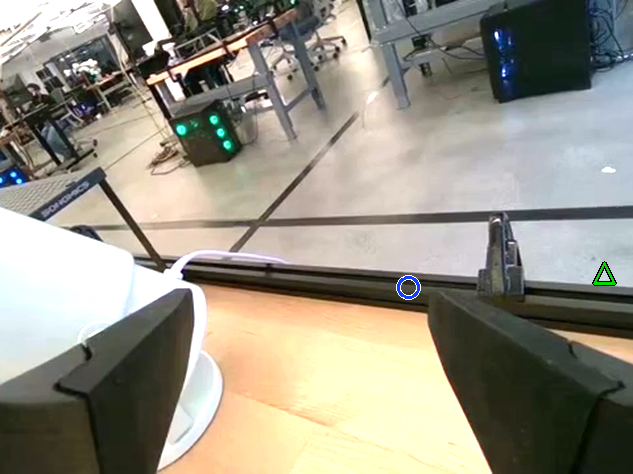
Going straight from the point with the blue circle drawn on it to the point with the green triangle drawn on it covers 50 inches.
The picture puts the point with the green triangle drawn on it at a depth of 52 inches.
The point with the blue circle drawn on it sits 12 inches from the camera.
